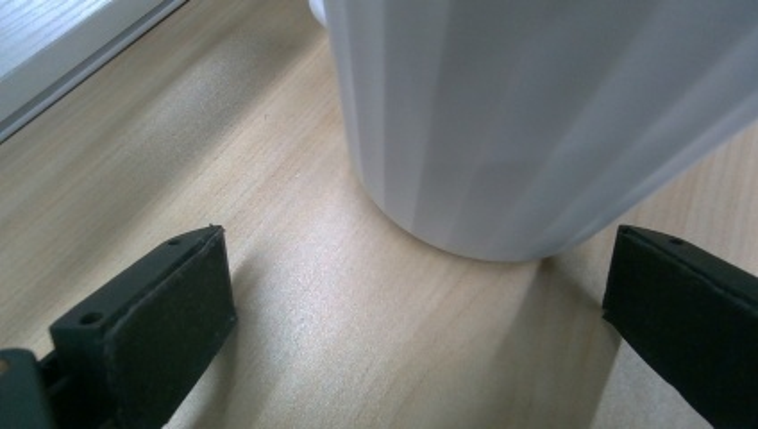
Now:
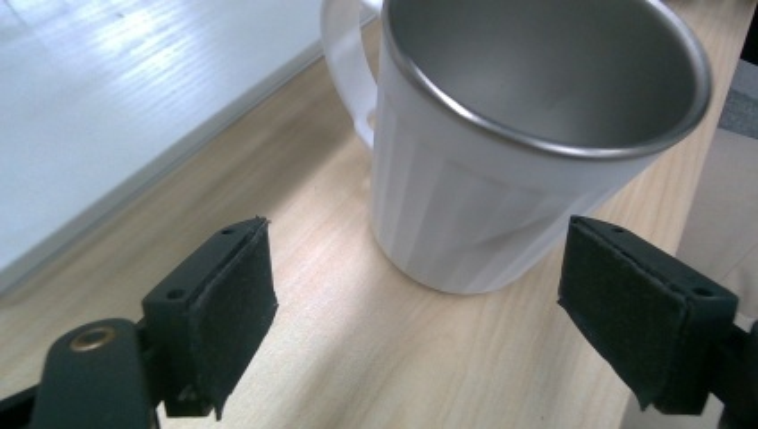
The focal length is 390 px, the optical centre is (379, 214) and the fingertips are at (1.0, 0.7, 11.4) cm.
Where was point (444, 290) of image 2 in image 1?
[480, 258]
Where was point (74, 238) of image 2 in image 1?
out of view
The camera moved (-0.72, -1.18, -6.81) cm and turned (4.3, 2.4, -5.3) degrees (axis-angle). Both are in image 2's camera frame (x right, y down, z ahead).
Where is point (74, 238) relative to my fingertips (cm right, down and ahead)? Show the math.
Match in image 1: out of view, so can't triangulate
Estimated depth: about 15.9 cm
Right of the camera: about -12.6 cm
Down from the camera: about 1.0 cm
From the fingertips = (right, down, depth) - fingertips = (-12.6, 1.0, 15.9) - (1.0, 0.7, 11.4) = (-13.6, 0.3, 4.5) cm
Between the fingers? no
